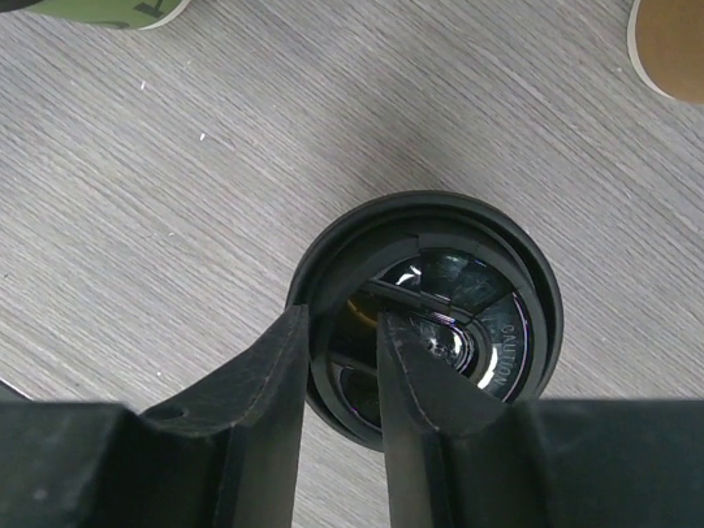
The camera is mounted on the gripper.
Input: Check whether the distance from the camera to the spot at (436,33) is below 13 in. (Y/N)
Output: Y
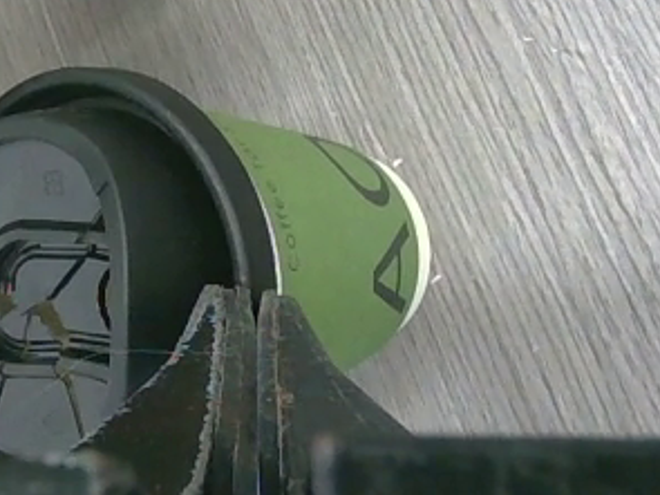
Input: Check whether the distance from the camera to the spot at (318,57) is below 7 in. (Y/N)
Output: N
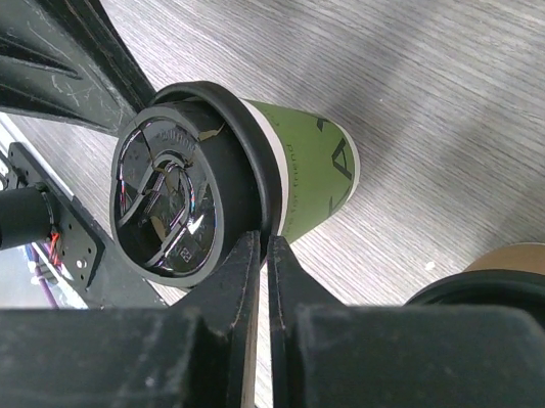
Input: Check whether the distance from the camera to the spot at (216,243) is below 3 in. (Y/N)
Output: N
